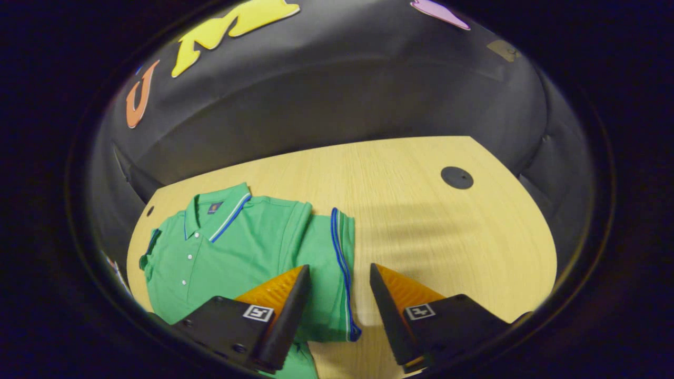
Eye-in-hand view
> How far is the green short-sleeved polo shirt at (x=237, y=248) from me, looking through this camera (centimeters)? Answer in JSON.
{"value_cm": 17.2}
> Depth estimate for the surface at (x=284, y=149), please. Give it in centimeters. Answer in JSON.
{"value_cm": 34.5}
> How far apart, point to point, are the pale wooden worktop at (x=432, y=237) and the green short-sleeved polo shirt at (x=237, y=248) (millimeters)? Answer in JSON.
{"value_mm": 224}
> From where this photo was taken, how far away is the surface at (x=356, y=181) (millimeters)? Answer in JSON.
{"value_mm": 238}
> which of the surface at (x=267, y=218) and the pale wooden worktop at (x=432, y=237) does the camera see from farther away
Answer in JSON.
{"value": "surface at (x=267, y=218)"}
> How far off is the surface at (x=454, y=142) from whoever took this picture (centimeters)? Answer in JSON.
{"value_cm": 27.6}
